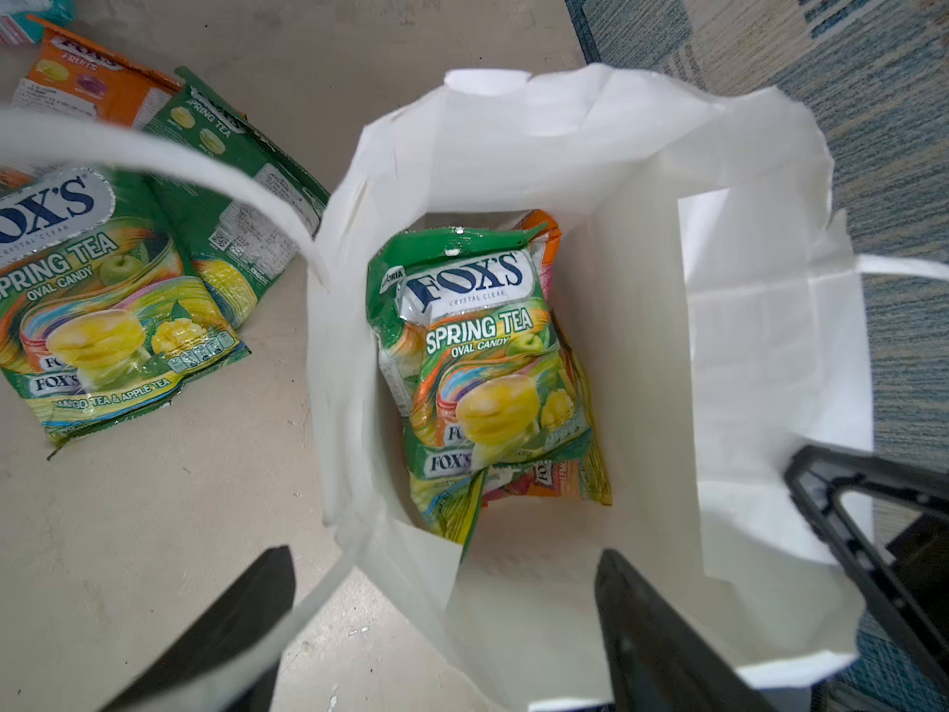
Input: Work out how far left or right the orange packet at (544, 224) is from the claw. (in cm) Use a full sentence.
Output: Lining my fingers up with the orange packet at (544, 224) takes a sideways move of 5.5 cm right.
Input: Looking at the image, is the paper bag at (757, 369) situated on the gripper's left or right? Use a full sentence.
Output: Aligning the TCP with the paper bag at (757, 369) requires a shift to the right.
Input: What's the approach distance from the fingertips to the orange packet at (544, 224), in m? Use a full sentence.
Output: Looking down the gripper's axis, the fingertips are behind the orange packet at (544, 224) by 0.167 m.
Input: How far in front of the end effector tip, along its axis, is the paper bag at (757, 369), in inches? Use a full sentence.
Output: The approach depth from the fingertips to the paper bag at (757, 369) is about 2.7 in.
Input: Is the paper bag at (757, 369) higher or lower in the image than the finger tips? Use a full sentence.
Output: In the image, the paper bag at (757, 369) appears higher than the finger tips.
